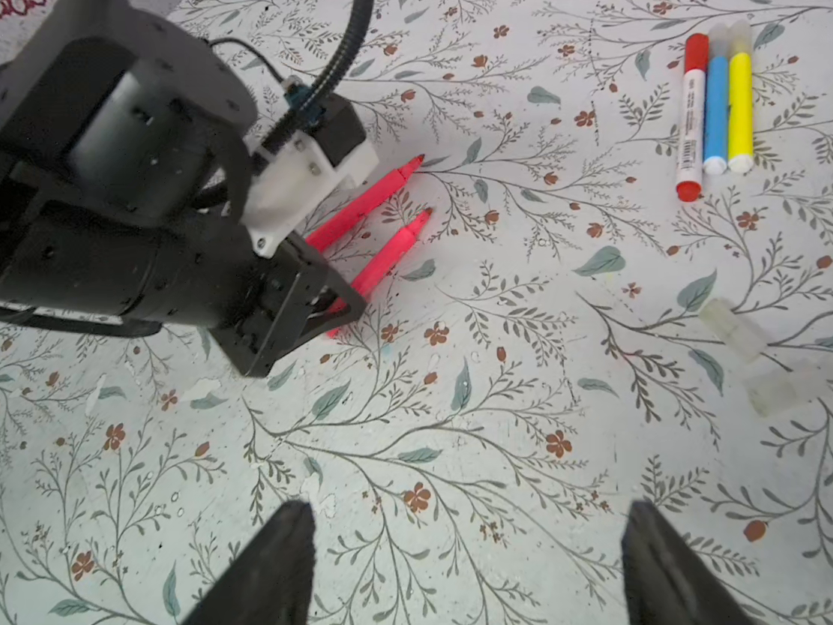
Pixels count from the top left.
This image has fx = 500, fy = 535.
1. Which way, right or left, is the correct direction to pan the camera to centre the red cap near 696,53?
Right.
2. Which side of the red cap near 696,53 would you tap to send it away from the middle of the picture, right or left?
Left.
